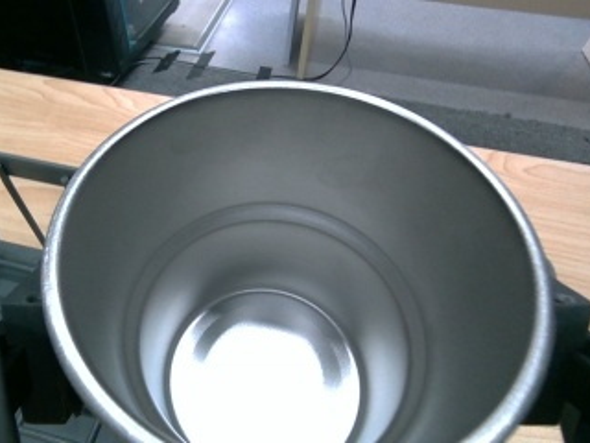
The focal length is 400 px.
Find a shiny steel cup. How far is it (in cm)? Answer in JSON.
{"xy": [295, 279], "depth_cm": 10.2}
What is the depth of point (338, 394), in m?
0.094
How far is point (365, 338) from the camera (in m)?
0.094
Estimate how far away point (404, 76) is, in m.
1.520
